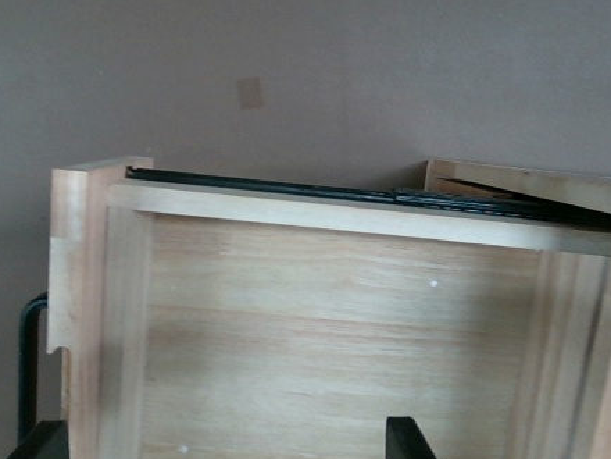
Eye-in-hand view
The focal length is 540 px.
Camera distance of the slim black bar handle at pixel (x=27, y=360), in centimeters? Close to 30.3 cm.
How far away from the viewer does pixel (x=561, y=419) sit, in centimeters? 31.1 cm from the camera.
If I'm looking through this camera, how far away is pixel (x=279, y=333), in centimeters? It's about 37.0 cm away.
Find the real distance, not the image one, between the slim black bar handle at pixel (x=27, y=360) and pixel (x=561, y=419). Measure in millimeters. 307 mm
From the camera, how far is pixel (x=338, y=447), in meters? Roughly 0.389 m from the viewpoint.
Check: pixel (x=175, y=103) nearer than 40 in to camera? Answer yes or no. yes
